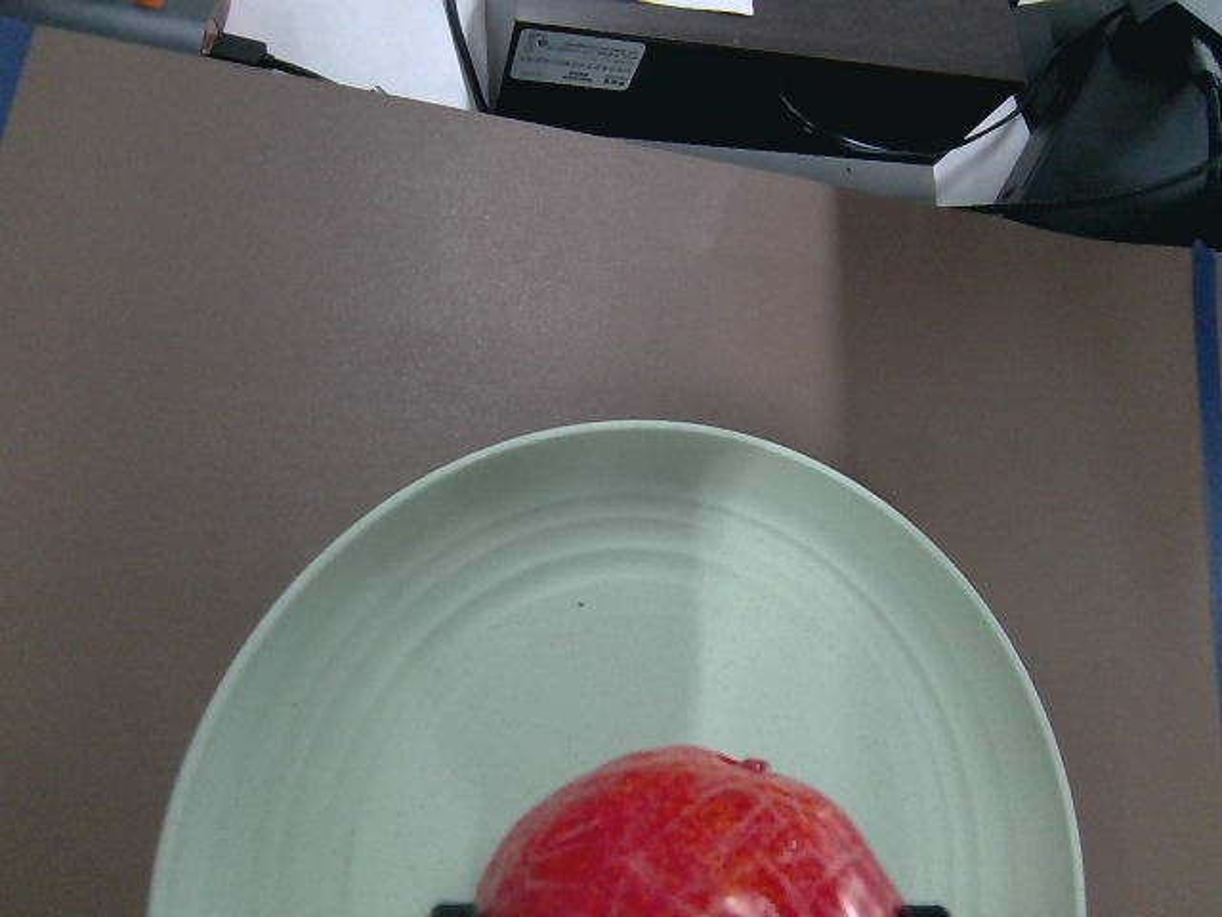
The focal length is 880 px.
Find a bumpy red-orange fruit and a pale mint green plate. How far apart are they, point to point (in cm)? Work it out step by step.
Bumpy red-orange fruit: at (688, 841), depth ≈ 17.1 cm
Pale mint green plate: at (573, 612), depth ≈ 24.4 cm
Offset in the image plane ≈ 4.0 cm
Depth offset = 24.4 − 17.1 = 7.3 cm
Straight-line distance = √(offset in the image plane² + depth offset²) = √(4.0² + 7.3²) = 8.3 cm
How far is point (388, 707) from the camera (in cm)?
22.4
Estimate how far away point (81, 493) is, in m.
0.225
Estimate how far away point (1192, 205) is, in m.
0.423
